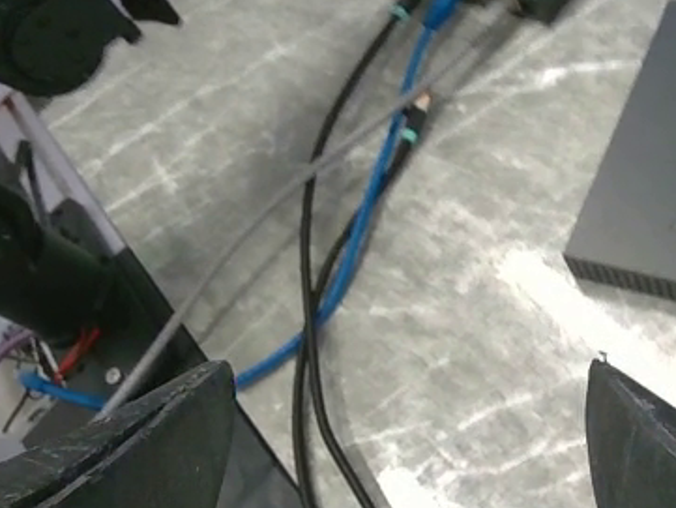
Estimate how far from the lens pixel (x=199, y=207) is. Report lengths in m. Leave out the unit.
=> 0.524
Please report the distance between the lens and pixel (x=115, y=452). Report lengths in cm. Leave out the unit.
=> 10.0
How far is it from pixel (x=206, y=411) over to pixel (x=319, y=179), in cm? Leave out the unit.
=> 35.3
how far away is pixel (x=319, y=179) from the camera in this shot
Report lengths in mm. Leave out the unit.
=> 479
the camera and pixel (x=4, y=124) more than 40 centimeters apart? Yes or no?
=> yes
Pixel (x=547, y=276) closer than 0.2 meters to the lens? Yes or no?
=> no
